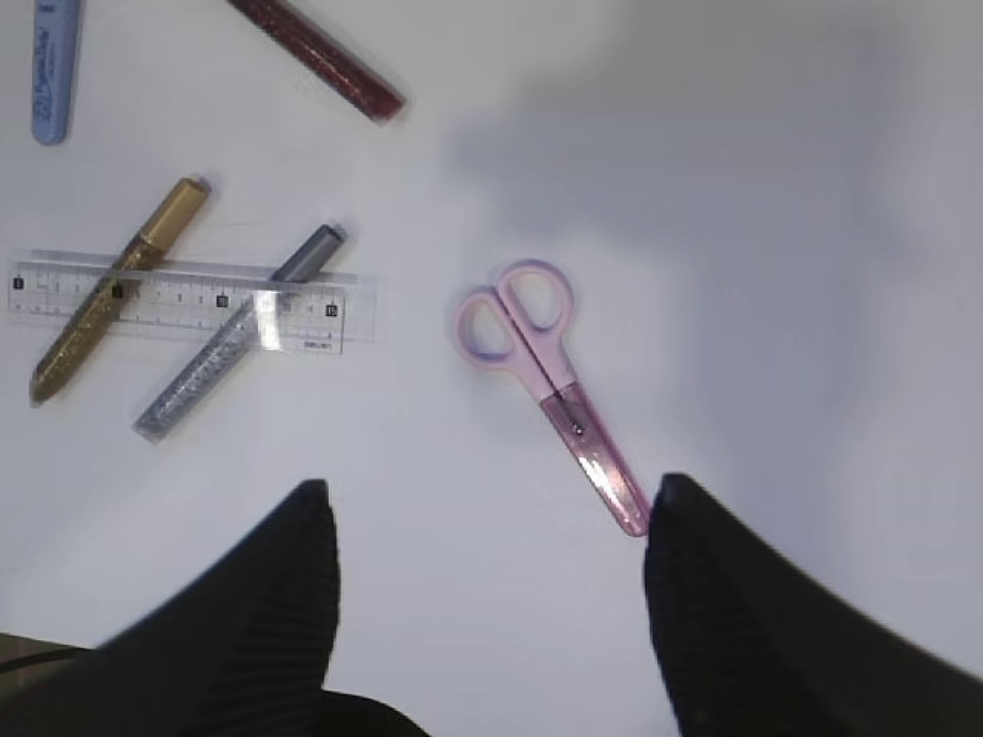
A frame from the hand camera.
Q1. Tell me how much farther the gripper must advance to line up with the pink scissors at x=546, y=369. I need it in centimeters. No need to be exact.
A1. approximately 18 cm

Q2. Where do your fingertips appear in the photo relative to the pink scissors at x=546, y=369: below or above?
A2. below

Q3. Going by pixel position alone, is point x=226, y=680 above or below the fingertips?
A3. below

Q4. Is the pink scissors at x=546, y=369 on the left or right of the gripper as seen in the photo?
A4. right

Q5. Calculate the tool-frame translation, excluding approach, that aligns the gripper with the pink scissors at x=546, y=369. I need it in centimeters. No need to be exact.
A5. right 3 cm / down 7 cm

